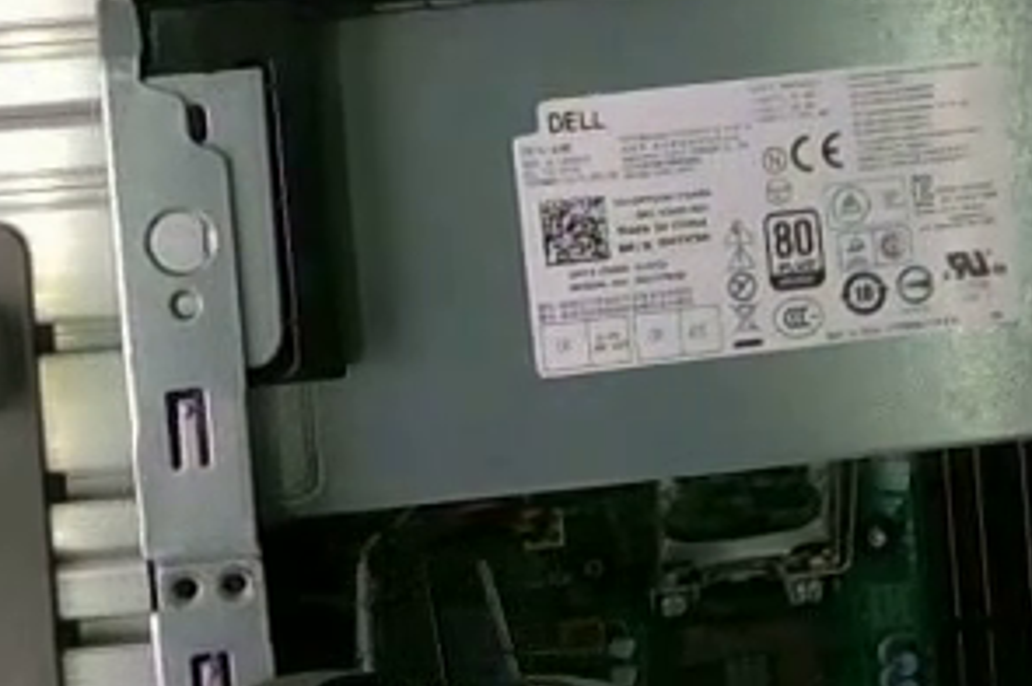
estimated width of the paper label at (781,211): 0.04m
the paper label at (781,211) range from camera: 0.22m
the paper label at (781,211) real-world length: 0.08m
